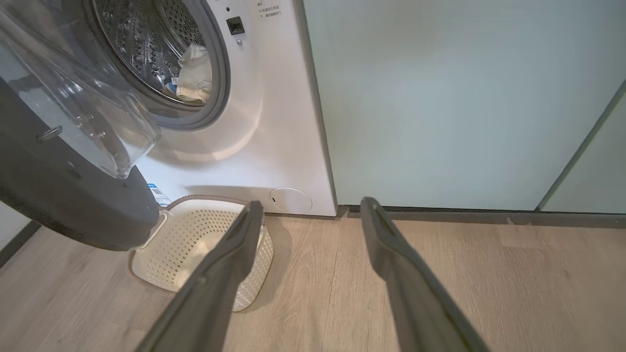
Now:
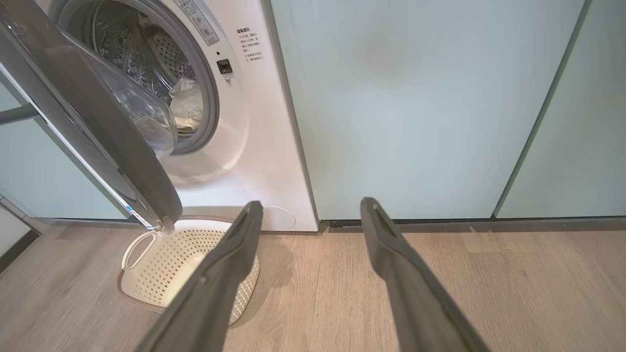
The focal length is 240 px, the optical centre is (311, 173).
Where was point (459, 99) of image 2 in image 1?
[521, 67]
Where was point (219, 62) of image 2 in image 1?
[229, 21]
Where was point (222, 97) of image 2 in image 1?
[233, 63]
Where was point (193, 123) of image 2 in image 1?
[204, 95]
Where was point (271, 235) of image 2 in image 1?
[286, 218]
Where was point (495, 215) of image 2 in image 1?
[540, 207]
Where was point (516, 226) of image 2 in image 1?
[560, 220]
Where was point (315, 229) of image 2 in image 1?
[333, 213]
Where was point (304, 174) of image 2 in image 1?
[324, 154]
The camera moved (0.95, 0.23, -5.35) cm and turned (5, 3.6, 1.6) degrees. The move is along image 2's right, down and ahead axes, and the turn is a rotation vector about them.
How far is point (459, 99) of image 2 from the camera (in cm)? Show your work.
Same point in image 1: (521, 67)
Lens distortion: too large to triangulate
Depth by eye ≈ 37.6 cm
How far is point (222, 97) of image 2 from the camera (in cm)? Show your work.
Same point in image 1: (233, 63)
Lens distortion: small
With the camera's turn undone = (233, 63) rotated by (-5, -3.6, -1.6) degrees = (216, 88)
Disparity in y = 88 - 97 = -9 px, too small to triangulate
Depth by eye ≈ 44.3 cm
